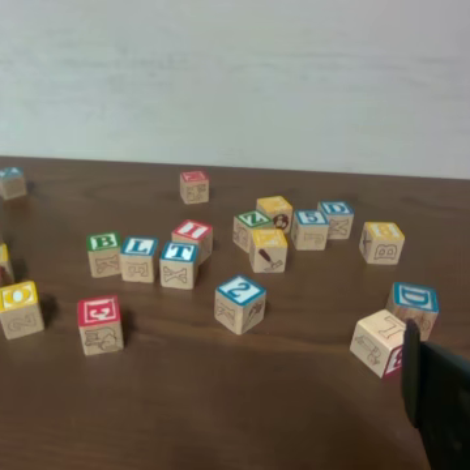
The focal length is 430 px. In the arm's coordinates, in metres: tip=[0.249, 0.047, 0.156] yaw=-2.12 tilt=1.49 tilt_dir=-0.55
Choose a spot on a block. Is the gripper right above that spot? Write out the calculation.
Block: at (99, 311)
Spot straight below the gripper: below the image
Gap right in the image ≈ -0.069 m
Gap up in the image ≈ 0.179 m
Image right, in the arm's axes = (cos(yaw), sin(yaw)) = (cos(-2.12), sin(-2.12)) = (-0.522, -0.853)
Image up, in the arm's axes = (-sin(yaw), cos(yaw)) = (0.853, -0.522)
Move = gap right × image right + gap up × image up = -0.069 × (-0.522, -0.853) + 0.179 × (0.853, -0.522) = (0.189, -0.035) m
New position = tip + move = (0.249, 0.047) + (0.189, -0.035) = (0.438, 0.012) m
Distance to move = √(0.189² + (-0.035)²) = 0.192 m
Lined up (within 0.02 m)? 0.192 ≥ 0.02, so no
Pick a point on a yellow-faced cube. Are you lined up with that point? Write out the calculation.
Yellow-faced cube: at (380, 242)
Spot straight below the gripper: below the image
Gap right in the image ≈ 0.179 m
Gap up in the image ≈ 0.282 m
Image right, in the arm's axes = (cos(yaw), sin(yaw)) = (cos(-2.12), sin(-2.12)) = (-0.522, -0.853)
Image up, in the arm's axes = (-sin(yaw), cos(yaw)) = (0.853, -0.522)
Move = gap right × image right + gap up × image up = 0.179 × (-0.522, -0.853) + 0.282 × (0.853, -0.522) = (0.147, -0.300) m
New position = tip + move = (0.249, 0.047) + (0.147, -0.300) = (0.396, -0.253) m
Distance to move = √(0.147² + (-0.300)²) = 0.334 m
Lined up (within 0.02 m)? 0.334 ≥ 0.02, so no
